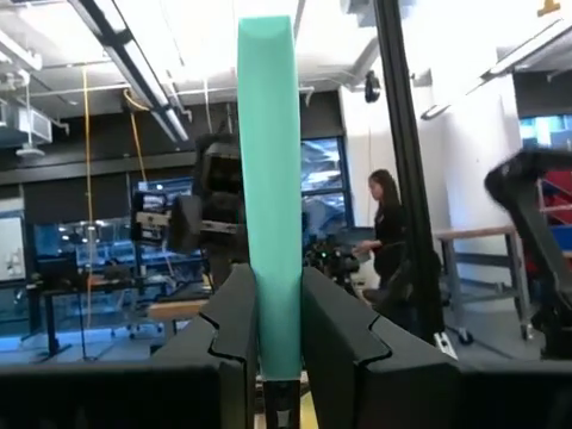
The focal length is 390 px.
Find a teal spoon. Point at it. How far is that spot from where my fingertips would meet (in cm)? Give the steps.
Where the fingertips would meet: at (278, 285), depth ≈ 11.0 cm
Teal spoon: at (267, 179), depth ≈ 9.1 cm
Ahead = object depth − fingertip depth = 9.1 − 11.0 = -1.9 cm
Right of the fingertips ≈ -0.4 cm
Down from the fingertips ≈ -2.8 cm
Total distance = √(ahead² + right² + down²) = √((-1.9)² + (-0.4)² + (-2.8)²) = 3.4 cm
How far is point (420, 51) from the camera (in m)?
3.839
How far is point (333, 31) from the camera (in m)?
3.695
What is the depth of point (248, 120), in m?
0.090
